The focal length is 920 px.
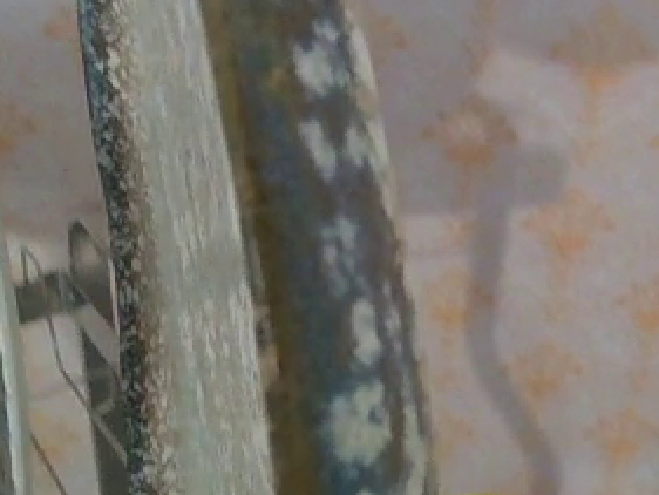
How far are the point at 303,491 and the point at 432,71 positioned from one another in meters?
0.491

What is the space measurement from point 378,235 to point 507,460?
2.228 ft

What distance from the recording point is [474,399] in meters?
0.669

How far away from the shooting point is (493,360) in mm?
647

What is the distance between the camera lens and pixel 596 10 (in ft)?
1.657

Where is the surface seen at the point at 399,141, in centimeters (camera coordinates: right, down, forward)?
(4.3, -6.4, 55.2)

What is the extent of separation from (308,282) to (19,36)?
50.7 centimetres

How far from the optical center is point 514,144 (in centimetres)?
55.2

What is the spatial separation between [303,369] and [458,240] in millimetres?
544

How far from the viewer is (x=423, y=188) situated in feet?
1.872

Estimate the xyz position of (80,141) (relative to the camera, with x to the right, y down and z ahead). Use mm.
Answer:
(-145, -63, 552)

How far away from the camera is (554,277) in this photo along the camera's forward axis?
1.994ft

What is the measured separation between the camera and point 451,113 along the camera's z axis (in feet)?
1.776

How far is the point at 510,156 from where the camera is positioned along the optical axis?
0.557 m

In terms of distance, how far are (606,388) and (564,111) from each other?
231mm

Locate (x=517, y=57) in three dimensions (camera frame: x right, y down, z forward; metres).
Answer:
(0.109, -0.111, 0.521)

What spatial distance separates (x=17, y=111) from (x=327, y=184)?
1.716ft

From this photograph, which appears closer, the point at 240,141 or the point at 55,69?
the point at 240,141

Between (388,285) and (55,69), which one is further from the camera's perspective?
(55,69)

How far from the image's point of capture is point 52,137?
1.809ft
